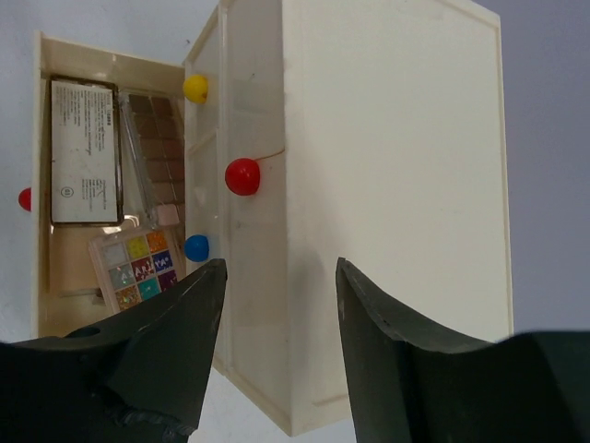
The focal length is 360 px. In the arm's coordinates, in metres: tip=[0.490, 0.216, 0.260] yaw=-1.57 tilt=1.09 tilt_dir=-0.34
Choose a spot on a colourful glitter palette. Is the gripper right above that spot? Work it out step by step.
Colourful glitter palette: at (138, 262)
Going straight down, the gripper lands at: (274, 267)
Offset right in the image ≈ -0.021 m
Offset up in the image ≈ 0.001 m
Image right, in the arm's axes = (cos(yaw), sin(yaw)) = (cos(-1.57), sin(-1.57)) = (0.001, -1.000)
Image up, in the arm's axes = (-sin(yaw), cos(yaw)) = (1.000, 0.001)
Move = offset right × image right + offset up × image up = -0.021 × (0.001, -1.000) + 0.001 × (1.000, 0.001) = (0.001, 0.021) m
Goal = tip + move = (0.490, 0.216) + (0.001, 0.021) = (0.491, 0.237) m
Length of the move = √(0.001² + 0.021²) = 0.021 m
Lined up (within 0.02 m)? 0.021 ≥ 0.02, so no
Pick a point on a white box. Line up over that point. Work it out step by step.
White box: at (378, 96)
Going straight down, the gripper lands at: (274, 267)
Offset right in the image ≈ 0.051 m
Offset up in the image ≈ 0.084 m
Image right, in the arm's axes = (cos(yaw), sin(yaw)) = (cos(-1.57), sin(-1.57)) = (0.001, -1.000)
Image up, in the arm's axes = (-sin(yaw), cos(yaw)) = (1.000, 0.001)
Move = offset right × image right + offset up × image up = 0.051 × (0.001, -1.000) + 0.084 × (1.000, 0.001) = (0.084, -0.051) m
Goal = tip + move = (0.490, 0.216) + (0.084, -0.051) = (0.574, 0.165) m
Length of the move = √(0.084² + (-0.051)²) = 0.098 m
Lined up before the move (within 0.02 m)? 0.098 ≥ 0.02, so no
